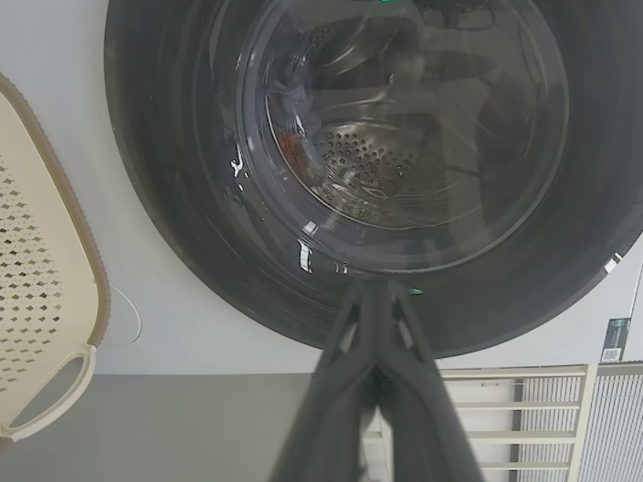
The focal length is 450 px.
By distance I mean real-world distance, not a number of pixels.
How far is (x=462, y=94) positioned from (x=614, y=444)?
1.28 m

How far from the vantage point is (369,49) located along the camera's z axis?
0.38 m

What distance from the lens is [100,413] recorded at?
662 millimetres

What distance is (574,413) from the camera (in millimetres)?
1116

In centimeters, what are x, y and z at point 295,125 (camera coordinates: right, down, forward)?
(-2.4, -11.0, 42.5)

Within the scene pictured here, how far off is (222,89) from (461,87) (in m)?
0.20

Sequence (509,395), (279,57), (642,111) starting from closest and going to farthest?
(642,111) → (279,57) → (509,395)

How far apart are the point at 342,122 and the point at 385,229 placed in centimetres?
11.5

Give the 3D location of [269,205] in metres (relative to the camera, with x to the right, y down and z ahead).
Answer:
(-0.049, -0.035, 0.445)

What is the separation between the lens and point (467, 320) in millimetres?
425

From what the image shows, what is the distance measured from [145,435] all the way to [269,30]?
654 millimetres

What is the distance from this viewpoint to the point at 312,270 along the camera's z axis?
44.2 centimetres

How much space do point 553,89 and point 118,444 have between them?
723 mm

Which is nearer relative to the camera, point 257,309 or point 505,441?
point 257,309

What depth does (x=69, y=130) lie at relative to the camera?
43.0cm

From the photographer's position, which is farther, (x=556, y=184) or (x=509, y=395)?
(x=509, y=395)

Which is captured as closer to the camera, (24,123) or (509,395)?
(24,123)

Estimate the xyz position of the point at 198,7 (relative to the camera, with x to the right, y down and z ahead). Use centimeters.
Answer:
(-9.0, -17.2, 33.0)

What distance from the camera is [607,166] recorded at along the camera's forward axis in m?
0.33

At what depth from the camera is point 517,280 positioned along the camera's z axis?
1.307 feet

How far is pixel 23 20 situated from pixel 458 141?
1.253 ft

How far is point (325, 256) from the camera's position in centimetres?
45.4

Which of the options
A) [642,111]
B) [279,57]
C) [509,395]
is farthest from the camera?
[509,395]
